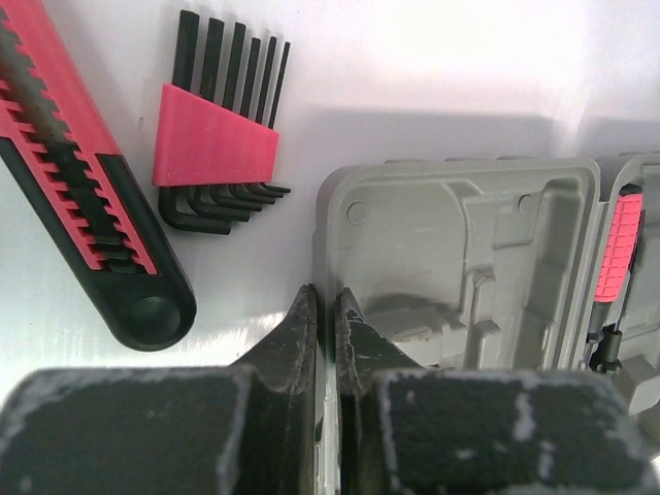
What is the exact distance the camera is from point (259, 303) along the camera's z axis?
14.5 centimetres

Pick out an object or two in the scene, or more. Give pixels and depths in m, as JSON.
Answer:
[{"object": "red-and-black cutter", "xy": [84, 186], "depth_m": 0.103}]

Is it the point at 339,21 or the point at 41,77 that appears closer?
the point at 41,77

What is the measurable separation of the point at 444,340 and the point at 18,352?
14.5 centimetres

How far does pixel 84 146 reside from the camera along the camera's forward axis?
0.324ft

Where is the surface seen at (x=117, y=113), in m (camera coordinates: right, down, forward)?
(-0.060, -0.038, 0.111)

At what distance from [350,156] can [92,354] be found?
4.23 inches

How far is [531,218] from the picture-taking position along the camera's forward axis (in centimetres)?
17.4

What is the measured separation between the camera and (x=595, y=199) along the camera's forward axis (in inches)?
6.51

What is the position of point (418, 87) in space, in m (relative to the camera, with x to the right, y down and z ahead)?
(0.031, -0.059, 0.146)

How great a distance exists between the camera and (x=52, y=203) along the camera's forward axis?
99mm

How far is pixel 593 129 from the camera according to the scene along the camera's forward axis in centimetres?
18.9

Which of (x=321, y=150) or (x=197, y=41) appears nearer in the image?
(x=197, y=41)

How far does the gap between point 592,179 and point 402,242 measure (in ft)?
0.282

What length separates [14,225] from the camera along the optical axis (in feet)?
0.358

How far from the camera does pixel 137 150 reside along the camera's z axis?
11.6 cm

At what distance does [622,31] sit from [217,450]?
9.13 inches

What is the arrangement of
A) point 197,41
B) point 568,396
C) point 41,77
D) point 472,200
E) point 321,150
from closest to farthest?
1. point 568,396
2. point 41,77
3. point 197,41
4. point 321,150
5. point 472,200
